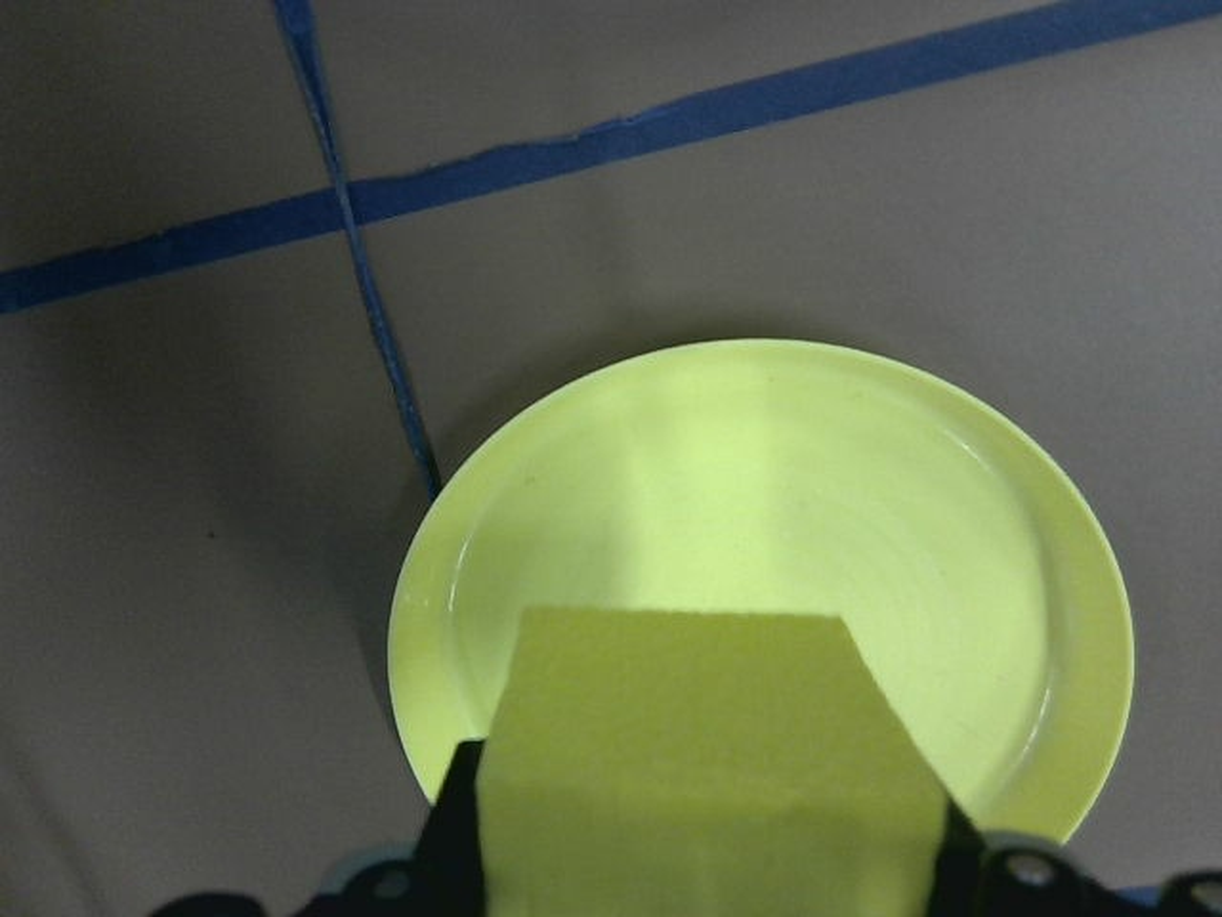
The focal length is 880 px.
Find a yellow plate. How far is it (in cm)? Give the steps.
Position in the image: (728, 476)
Endpoints: (408, 555), (1125, 603)
Span in pixels = √((1125 - 408)² + (603 - 555)²) = 719 px
True span ≈ 19.5 cm
Depth = focal length × true span / span in pixels = 880 × 19.5 / 719 = 23.9 cm
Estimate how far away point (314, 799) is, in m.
0.290
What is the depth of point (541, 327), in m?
0.234
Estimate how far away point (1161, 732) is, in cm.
26.2
